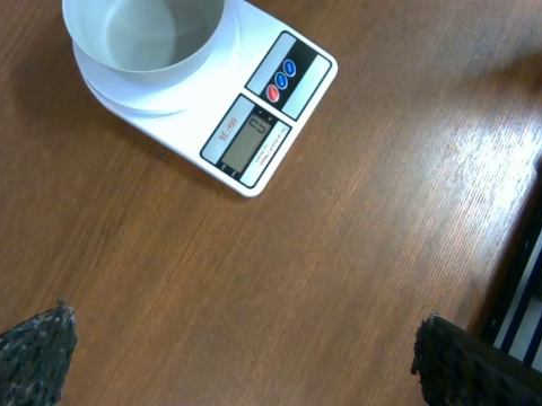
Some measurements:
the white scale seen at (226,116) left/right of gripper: left
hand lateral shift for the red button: right: 18 mm
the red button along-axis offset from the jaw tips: 268 mm
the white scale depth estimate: 321 mm
